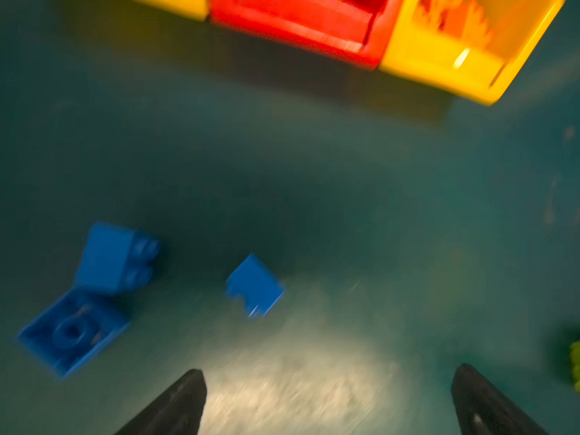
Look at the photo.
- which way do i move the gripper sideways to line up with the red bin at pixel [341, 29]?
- Right.
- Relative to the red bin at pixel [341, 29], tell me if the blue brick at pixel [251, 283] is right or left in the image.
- Left.
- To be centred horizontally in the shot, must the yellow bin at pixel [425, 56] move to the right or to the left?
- Left.
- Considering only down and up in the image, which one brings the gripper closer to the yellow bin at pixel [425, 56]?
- Up.
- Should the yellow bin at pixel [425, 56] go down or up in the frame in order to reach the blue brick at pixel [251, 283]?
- Down.
